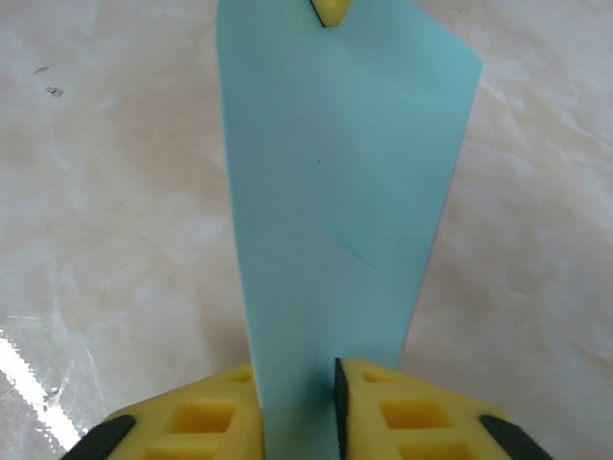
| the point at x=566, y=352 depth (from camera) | 4.6 inches |
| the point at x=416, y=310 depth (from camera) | 4.5 inches |
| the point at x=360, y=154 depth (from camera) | 4.9 inches |
